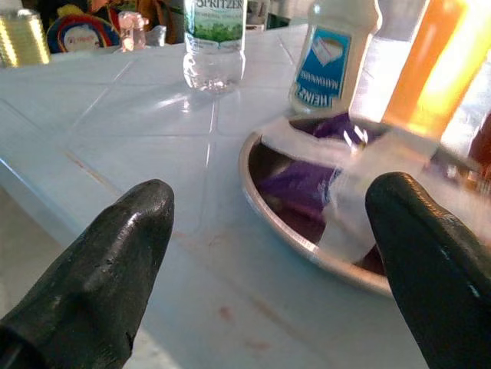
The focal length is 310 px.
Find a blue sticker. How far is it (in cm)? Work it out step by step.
Pixel: (319, 81)
Edges: (313, 106), (332, 32)
Size in the image = √((332 − 313)² + (106 − 32)²) = 76 px
Actual size ≈ 6.4 cm
Distance = focal length × actual size / size in the image = 310 × 6.4 / 76 = 26.1 cm
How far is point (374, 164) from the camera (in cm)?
17.0
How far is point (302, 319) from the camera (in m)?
0.13
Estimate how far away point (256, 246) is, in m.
0.16
